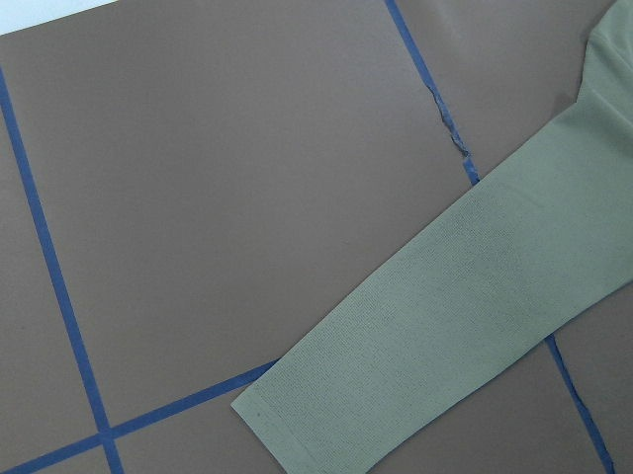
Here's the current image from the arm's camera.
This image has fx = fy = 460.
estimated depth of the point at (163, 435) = 40 centimetres
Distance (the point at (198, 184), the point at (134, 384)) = 19 centimetres
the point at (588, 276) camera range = 45 centimetres
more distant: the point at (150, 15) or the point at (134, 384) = the point at (150, 15)
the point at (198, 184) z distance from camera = 44 centimetres
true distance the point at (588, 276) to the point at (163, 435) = 42 centimetres
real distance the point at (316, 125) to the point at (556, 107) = 25 centimetres
